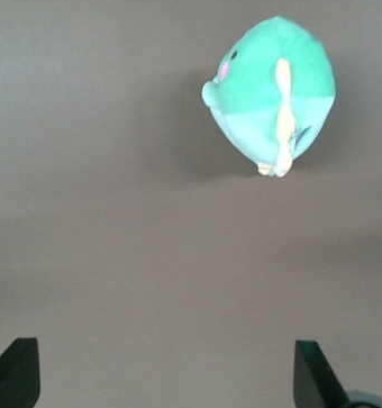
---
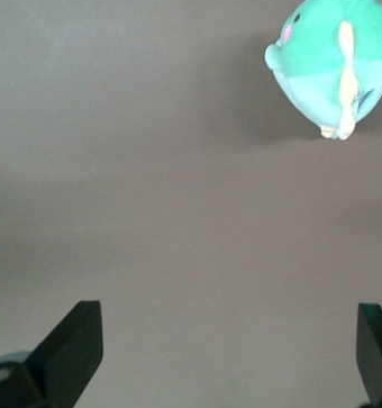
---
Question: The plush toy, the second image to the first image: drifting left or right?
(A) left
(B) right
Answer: A

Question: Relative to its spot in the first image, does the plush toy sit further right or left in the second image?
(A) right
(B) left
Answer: A

